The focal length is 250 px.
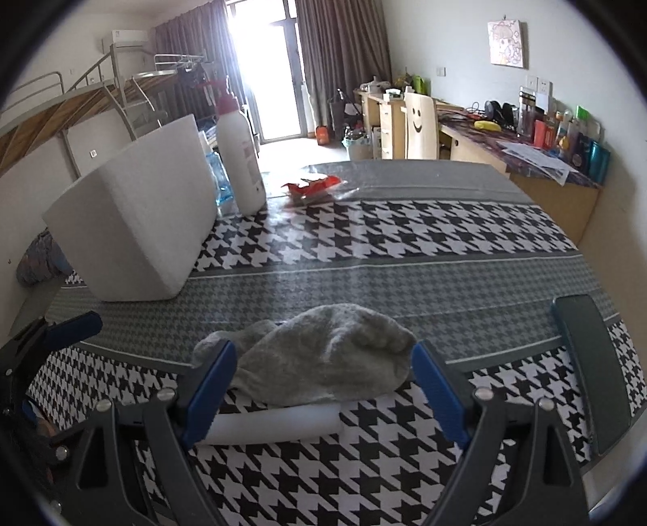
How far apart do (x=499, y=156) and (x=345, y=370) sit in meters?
0.640

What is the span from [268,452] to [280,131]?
13.077ft

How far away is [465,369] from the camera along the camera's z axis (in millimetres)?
148

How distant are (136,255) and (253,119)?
3.764 metres

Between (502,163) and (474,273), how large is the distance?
1.521ft

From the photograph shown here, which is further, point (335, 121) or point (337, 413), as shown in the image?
point (335, 121)

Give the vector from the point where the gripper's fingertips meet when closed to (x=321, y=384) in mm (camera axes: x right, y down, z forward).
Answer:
(-3, 34, 21)

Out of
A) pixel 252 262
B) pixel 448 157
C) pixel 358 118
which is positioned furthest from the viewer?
pixel 358 118

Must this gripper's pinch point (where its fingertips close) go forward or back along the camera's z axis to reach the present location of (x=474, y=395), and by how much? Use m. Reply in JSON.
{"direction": "back", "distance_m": 0.061}

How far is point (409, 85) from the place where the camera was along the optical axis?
75.51 inches

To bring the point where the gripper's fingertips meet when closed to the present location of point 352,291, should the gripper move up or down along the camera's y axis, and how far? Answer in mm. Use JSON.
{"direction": "up", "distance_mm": 23}

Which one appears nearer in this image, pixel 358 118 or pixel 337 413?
pixel 337 413

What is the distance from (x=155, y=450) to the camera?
1.69 inches

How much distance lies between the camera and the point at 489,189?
0.325 m

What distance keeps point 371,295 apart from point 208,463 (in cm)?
18.3

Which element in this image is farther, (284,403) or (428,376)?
(284,403)

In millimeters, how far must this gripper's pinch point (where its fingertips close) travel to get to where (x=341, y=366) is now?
29

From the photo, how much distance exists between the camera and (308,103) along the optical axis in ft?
9.703

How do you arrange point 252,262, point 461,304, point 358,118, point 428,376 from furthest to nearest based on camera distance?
point 358,118 > point 252,262 > point 461,304 > point 428,376

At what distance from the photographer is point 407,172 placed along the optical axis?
38.0 cm

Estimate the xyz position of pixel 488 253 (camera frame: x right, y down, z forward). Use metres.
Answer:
(0.178, -0.025, 0.226)

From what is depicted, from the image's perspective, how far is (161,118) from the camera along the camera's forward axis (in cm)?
134.6

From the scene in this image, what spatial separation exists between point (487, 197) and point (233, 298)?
376 millimetres

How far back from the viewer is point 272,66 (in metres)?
2.545

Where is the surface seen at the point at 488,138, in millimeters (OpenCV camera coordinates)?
(534, -450, 584)

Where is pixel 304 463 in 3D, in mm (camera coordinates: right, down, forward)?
(-12, 114, 119)

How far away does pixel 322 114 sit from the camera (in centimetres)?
291.9
